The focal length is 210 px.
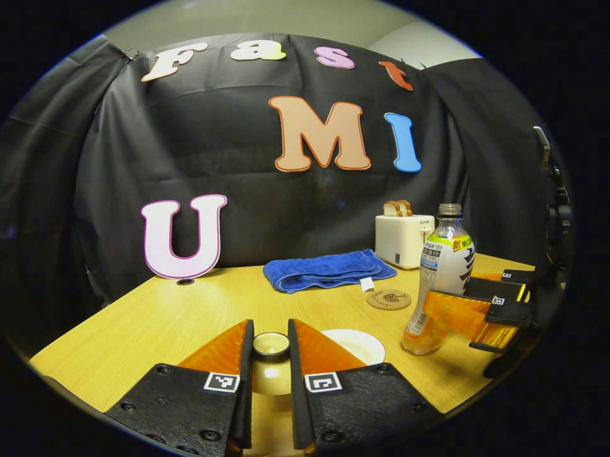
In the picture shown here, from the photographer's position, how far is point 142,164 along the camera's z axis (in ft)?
1.754

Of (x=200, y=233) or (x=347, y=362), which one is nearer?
(x=347, y=362)

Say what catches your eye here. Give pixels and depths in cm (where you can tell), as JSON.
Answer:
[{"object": "folded blue towel", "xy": [326, 270], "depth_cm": 53.5}, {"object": "round coaster", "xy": [389, 299], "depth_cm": 37.2}, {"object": "wooden table", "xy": [171, 324], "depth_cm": 25.9}, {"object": "white toaster", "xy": [403, 238], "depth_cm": 62.1}, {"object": "teacup lid", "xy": [271, 344], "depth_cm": 11.0}, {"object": "bottle", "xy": [441, 279]}]

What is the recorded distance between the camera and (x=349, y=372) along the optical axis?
66 mm

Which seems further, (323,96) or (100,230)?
(323,96)

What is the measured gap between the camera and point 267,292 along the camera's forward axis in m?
0.460

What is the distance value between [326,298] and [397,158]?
74.5cm

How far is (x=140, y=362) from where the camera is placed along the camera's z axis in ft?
0.430

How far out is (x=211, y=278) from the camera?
1.812 ft

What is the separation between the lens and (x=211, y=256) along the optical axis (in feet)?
1.958

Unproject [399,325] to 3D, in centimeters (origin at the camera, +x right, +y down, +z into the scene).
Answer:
(15.8, 17.0, 26.5)

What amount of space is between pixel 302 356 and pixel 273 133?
2.388 feet

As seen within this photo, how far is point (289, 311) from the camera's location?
0.351m

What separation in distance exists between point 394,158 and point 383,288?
25.45 inches

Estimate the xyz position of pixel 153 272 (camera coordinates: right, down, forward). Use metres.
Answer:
(-0.525, 0.178, 0.553)

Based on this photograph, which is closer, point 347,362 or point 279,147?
point 347,362

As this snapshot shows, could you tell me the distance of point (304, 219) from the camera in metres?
0.737

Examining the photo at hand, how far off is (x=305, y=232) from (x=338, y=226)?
13.4cm
